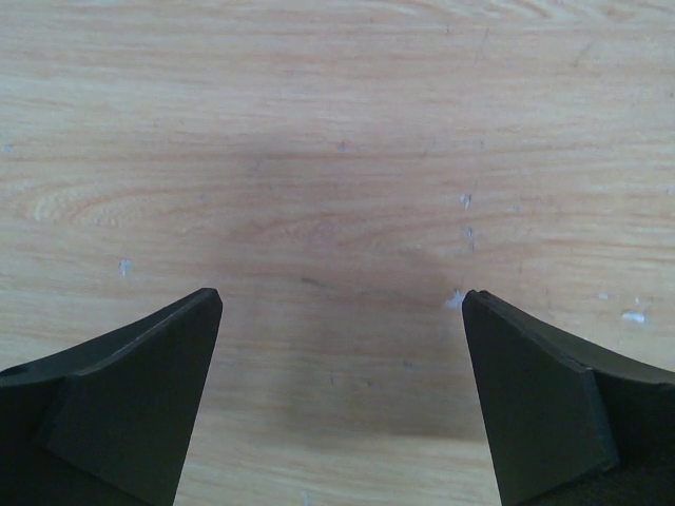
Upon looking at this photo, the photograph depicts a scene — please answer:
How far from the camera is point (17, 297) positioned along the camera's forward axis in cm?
18.2

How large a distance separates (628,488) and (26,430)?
3.73 inches

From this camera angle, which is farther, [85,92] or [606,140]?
[85,92]

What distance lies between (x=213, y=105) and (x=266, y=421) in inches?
5.69

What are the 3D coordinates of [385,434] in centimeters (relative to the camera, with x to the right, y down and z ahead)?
(1.8, 6.8, 15.4)

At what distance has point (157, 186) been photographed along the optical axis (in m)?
0.189

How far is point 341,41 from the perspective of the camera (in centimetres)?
20.0

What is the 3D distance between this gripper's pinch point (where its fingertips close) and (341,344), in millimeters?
24

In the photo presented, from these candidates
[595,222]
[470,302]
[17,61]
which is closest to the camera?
[470,302]

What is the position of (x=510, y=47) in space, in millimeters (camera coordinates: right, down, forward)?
(81, -97, 191)

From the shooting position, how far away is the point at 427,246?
6.73 inches

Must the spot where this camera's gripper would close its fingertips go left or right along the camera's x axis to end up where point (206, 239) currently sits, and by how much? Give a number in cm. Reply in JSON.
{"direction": "left", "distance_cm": 5.1}

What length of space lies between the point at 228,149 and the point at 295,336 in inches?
3.61

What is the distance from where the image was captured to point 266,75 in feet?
0.652

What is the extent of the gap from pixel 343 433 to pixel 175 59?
0.632 ft

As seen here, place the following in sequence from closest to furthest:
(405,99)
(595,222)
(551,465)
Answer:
1. (551,465)
2. (595,222)
3. (405,99)

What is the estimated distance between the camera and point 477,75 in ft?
0.620

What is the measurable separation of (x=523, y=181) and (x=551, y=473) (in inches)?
4.80

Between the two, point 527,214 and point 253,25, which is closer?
point 527,214

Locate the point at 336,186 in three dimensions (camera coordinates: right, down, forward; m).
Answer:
(0.000, -0.030, 0.181)

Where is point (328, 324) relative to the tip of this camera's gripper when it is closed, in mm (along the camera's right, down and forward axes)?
(2, 10, 17)

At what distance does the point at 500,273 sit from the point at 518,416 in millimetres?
75

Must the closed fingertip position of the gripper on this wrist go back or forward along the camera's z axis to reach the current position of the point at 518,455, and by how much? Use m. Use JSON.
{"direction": "back", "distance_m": 0.048}

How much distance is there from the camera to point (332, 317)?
0.548ft

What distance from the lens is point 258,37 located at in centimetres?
20.5

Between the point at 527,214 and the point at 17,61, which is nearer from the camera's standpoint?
the point at 527,214

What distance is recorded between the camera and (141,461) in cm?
9.4
